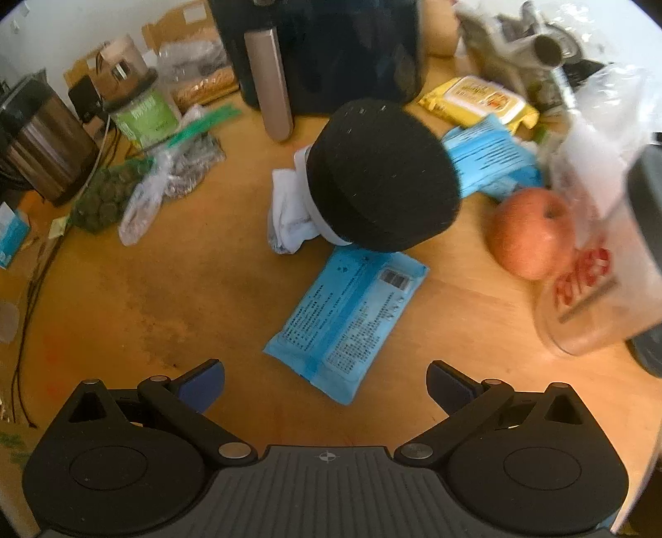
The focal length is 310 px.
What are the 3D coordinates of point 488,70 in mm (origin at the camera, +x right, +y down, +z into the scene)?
(198, -266, 273)

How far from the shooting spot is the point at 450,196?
222mm

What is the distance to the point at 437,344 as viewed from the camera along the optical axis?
22.2 centimetres

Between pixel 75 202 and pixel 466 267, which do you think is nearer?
pixel 466 267

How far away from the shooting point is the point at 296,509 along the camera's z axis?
0.042 metres

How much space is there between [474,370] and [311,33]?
333 mm

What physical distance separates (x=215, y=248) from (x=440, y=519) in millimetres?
294

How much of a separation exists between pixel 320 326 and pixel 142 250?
233mm

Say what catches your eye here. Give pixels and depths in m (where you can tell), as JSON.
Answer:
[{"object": "apple", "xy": [531, 232], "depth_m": 0.189}, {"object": "wooden table", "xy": [165, 290], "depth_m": 0.282}, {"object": "crumpled white cloth", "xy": [287, 211], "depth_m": 0.241}, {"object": "yellow pack", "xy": [476, 99], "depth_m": 0.277}, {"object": "blue soft pack", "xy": [347, 315], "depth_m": 0.228}, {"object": "shaker bottle", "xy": [600, 282]}]

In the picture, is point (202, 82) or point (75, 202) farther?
point (202, 82)

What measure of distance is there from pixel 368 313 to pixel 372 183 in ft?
0.304

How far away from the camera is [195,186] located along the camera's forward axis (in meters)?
0.333

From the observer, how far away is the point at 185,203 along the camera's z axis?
326 mm

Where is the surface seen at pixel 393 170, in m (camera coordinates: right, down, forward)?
(0.047, -0.082, 0.206)

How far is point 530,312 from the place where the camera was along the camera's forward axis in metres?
0.217

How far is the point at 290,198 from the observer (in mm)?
241

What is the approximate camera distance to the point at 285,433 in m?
0.214

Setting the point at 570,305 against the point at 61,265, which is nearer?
the point at 570,305
